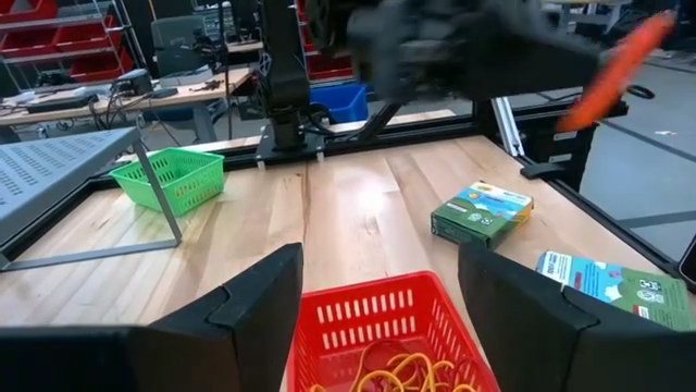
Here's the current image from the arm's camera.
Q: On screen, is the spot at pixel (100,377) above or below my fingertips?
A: In the photo, the spot at pixel (100,377) is below the fingertips.
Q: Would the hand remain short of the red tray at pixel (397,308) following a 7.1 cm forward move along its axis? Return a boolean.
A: True
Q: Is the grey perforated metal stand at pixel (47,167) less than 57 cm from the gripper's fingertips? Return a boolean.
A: True
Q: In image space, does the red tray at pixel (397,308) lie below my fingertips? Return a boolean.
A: True.
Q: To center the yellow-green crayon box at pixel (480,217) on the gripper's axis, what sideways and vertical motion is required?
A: To center the yellow-green crayon box at pixel (480,217) on the tool axis, the gripper moves 12.9 cm right and 9.3 cm down.
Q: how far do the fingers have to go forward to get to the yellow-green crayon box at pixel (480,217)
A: The remaining forward travel before the fingers are even with the yellow-green crayon box at pixel (480,217) is 25.5 cm.
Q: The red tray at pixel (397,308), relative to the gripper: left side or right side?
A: Horizontally, the red tray at pixel (397,308) is offset from the gripper to the right.
